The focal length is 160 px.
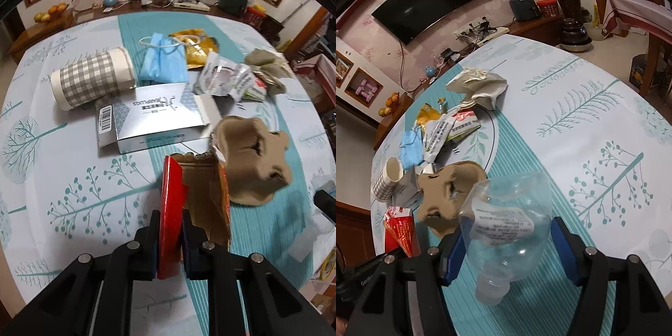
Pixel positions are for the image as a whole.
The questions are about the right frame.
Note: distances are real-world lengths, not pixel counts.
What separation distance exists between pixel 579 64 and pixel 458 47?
5.177 ft

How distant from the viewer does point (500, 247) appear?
10.4cm

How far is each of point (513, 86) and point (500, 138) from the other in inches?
4.08

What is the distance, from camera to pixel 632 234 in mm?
105

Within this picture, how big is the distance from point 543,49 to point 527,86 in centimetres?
12.7

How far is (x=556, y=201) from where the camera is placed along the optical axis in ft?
0.493

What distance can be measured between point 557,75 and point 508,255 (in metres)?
0.252

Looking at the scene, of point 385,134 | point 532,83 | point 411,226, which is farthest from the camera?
point 385,134

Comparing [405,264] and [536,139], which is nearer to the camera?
[405,264]

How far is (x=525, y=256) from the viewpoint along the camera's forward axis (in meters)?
0.106

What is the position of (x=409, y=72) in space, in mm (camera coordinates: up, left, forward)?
(979, 954, 1171)

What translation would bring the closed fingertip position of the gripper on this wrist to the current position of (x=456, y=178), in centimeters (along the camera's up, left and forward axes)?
(3.3, 5.8, 3.9)

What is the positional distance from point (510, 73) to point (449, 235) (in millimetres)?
280

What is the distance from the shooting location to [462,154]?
22.8 cm

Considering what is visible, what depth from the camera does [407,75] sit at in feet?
3.876

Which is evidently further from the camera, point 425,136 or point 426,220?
point 425,136

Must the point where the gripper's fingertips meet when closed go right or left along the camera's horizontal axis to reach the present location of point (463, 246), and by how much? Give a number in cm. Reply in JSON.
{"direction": "left", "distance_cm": 3.5}

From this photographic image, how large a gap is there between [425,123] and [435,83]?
0.699 feet

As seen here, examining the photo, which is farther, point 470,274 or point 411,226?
point 411,226

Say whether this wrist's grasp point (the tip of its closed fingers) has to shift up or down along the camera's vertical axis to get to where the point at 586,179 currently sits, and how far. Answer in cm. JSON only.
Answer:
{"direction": "up", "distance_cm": 3.3}

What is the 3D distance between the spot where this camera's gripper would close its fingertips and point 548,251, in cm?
5.2

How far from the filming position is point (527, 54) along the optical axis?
0.265 m

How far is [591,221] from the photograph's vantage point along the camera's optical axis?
128 millimetres

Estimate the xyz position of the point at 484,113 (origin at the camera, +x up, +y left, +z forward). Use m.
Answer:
(0.087, 0.032, 0.241)

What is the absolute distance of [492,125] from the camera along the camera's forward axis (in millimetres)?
223

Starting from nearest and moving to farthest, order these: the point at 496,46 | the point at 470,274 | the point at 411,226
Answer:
the point at 470,274, the point at 411,226, the point at 496,46

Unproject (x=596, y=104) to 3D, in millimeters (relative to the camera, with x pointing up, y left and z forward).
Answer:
(84, -117, 167)
